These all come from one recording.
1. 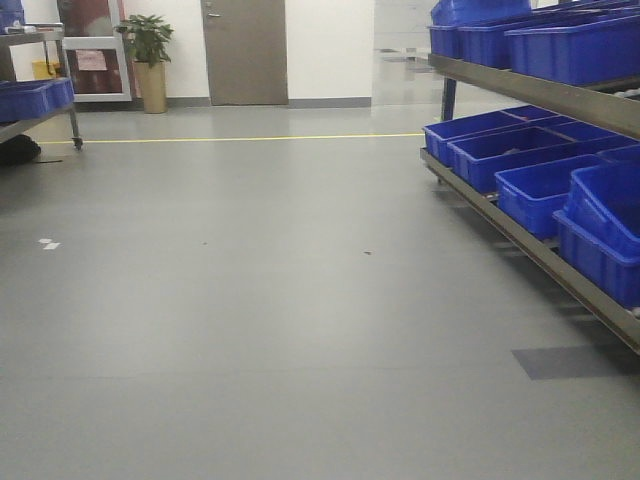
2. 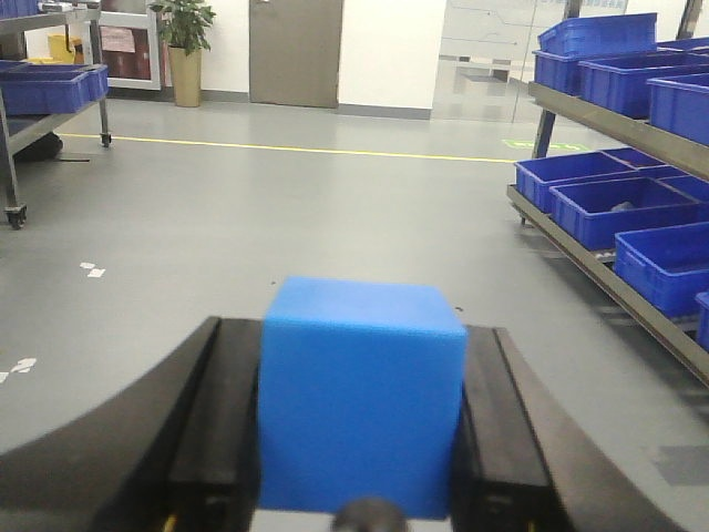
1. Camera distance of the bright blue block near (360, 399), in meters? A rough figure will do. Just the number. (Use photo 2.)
0.1
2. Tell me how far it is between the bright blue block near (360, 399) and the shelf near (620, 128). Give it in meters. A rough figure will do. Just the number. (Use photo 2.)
2.1
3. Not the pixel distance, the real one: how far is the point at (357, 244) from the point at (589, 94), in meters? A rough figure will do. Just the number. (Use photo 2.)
1.1
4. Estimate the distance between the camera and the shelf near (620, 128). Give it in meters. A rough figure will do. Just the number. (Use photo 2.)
1.9
